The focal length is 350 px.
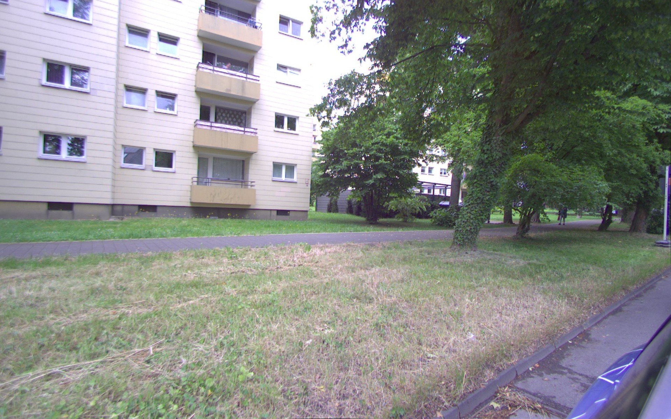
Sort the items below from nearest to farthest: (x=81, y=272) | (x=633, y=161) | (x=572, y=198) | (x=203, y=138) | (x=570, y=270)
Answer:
(x=81, y=272) → (x=570, y=270) → (x=572, y=198) → (x=633, y=161) → (x=203, y=138)

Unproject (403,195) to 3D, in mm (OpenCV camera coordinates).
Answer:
(4378, -608, 21019)

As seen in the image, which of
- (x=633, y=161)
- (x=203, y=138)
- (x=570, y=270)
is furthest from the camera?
(x=203, y=138)

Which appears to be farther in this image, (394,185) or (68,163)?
(394,185)

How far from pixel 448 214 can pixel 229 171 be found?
40.8 feet

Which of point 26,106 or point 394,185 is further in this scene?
point 394,185

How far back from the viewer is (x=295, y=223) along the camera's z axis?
16.0 metres

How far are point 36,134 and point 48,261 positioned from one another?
1035 cm

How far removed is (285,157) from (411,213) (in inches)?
468

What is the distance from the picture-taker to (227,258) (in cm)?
677

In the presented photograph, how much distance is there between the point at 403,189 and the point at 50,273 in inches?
587

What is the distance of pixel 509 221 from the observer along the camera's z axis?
79.8 ft

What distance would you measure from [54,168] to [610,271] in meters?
17.6

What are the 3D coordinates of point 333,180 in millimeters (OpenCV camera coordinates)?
(138, -1273, 18474)

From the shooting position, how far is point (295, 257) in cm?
735

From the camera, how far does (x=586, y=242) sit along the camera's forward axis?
12957mm

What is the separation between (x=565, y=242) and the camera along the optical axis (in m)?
12.7

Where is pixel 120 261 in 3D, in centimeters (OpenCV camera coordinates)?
(-355, 91, 586)

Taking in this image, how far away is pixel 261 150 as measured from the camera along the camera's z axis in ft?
61.2

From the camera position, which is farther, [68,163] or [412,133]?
[68,163]

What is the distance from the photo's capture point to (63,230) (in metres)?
9.36

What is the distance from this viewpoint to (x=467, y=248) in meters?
8.48

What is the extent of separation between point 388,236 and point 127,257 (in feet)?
26.6
